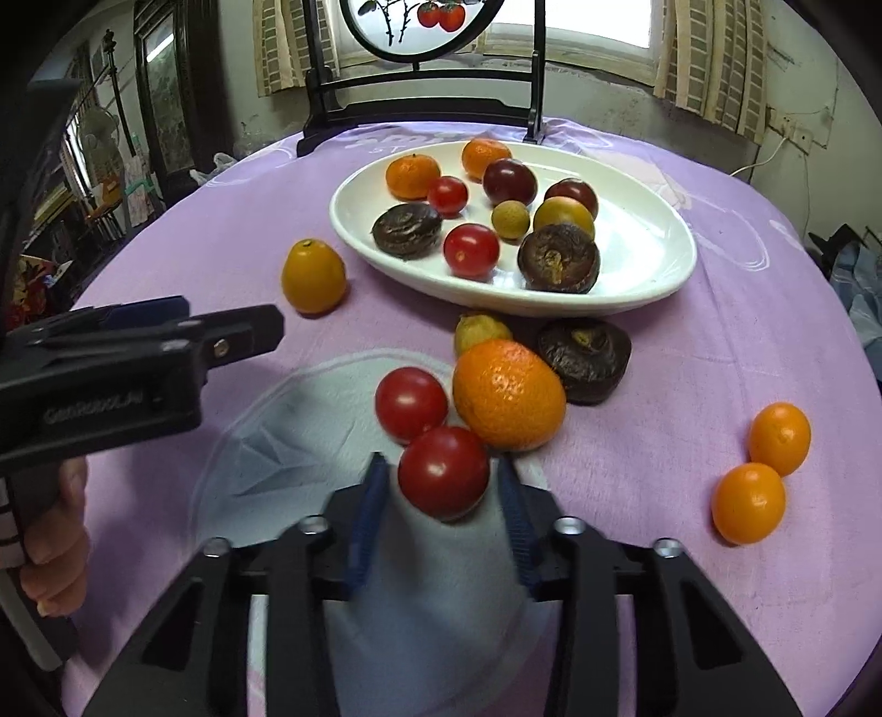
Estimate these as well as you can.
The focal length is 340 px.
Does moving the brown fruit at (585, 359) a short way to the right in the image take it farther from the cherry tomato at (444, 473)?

Yes.

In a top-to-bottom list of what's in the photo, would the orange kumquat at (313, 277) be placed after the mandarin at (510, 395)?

No.

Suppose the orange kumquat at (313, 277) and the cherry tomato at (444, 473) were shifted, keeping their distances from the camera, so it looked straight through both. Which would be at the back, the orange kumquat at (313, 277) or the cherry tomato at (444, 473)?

The orange kumquat.

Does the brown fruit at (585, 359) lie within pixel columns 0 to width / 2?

No.

